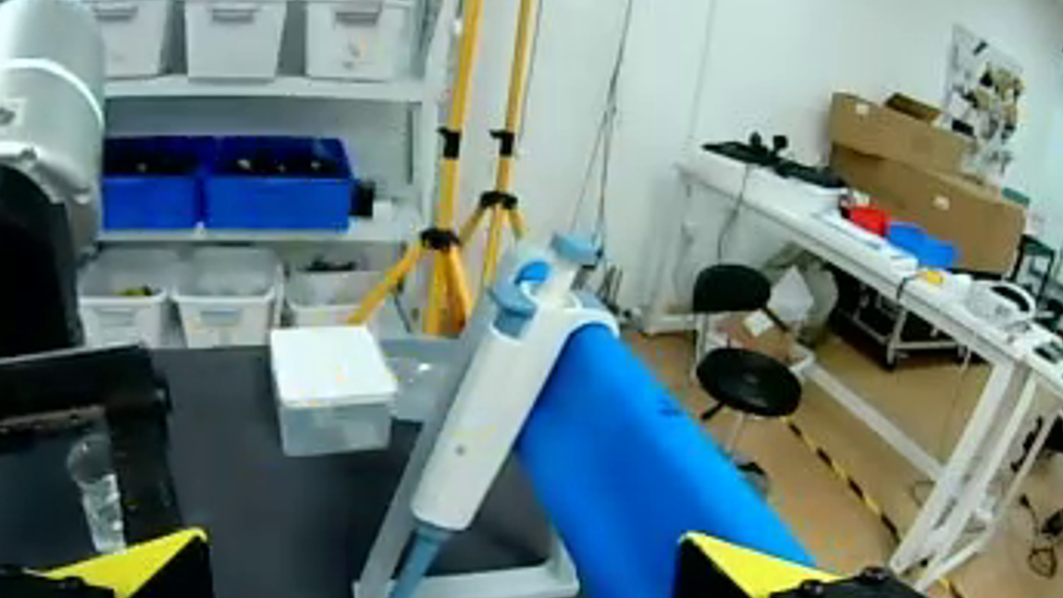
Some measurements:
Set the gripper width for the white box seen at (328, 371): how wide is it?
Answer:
Somewhere near 0.108 m.
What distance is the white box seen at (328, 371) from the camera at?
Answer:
About 0.590 m from the camera.
